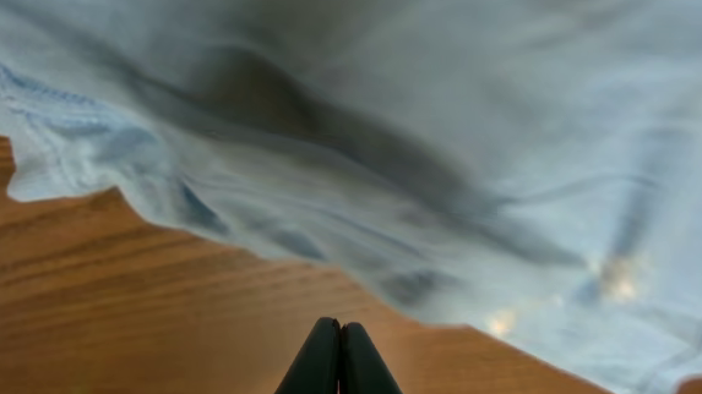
Q1. Depth reading at the spot at (244, 217), in cm?
A1. 13.7cm

Q2. Measure the straight-line distance from the spot at (320, 300) to the spot at (244, 217). (Unit: cm)
A2. 5.0cm

Q3. Using depth, how far is the spot at (575, 269) from the spot at (537, 0), in cm?
A3. 10.3cm

Q4. Tell me how far into the scene the spot at (537, 0) sits, measured from the camera. (Unit: cm)
A4. 10.9cm

Q5. which of the spot at (575, 269) and the spot at (599, 124) does the camera see from farther away
A5. the spot at (575, 269)

Q6. Is the spot at (320, 300) farther from the camera than the spot at (591, 49), or is it the other way around?
A6. the spot at (320, 300)

